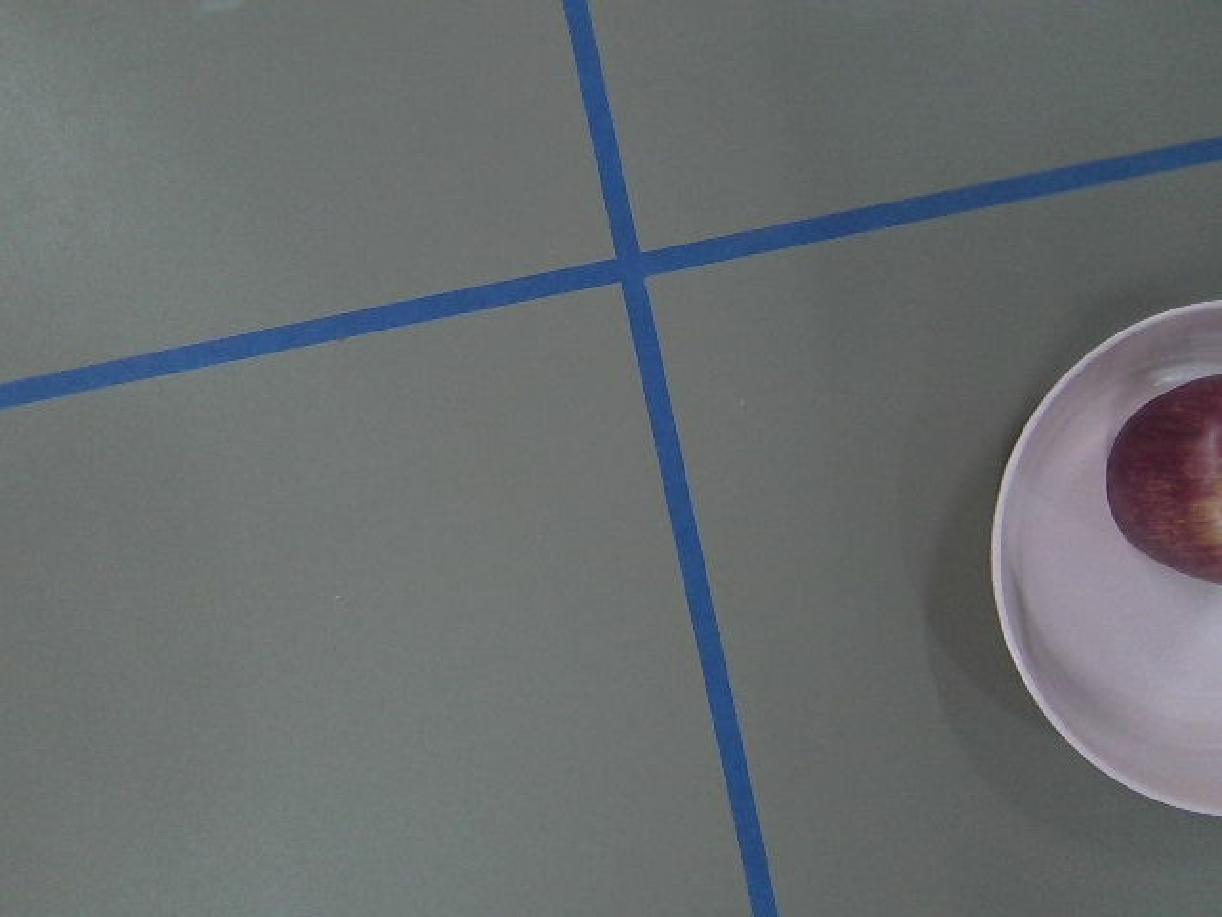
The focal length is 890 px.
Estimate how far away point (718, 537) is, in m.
0.366
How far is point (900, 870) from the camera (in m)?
0.364
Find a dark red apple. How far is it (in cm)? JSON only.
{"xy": [1165, 463], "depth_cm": 31.1}
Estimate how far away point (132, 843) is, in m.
0.362
